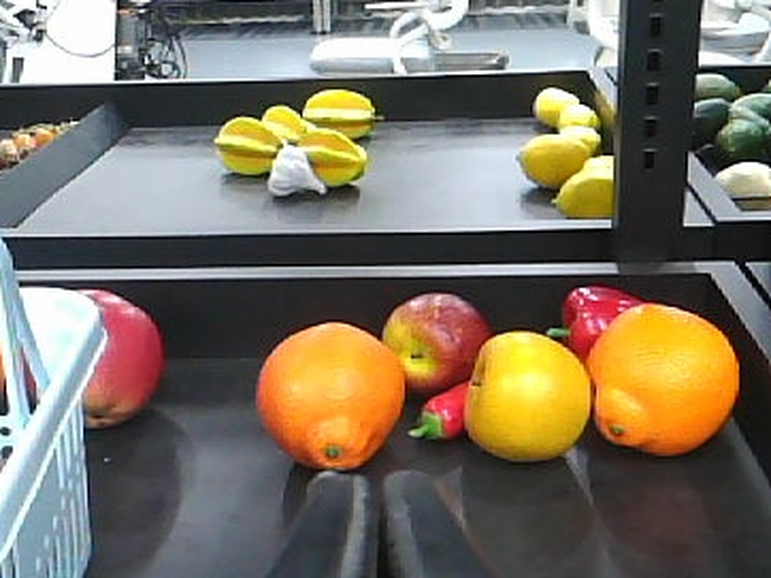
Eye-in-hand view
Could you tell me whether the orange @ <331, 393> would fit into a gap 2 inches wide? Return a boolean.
False

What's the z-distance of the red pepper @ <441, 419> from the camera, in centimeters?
70.3 centimeters.

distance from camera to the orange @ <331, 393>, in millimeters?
653 millimeters.

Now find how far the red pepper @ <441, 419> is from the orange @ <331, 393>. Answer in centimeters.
9.0 centimeters.

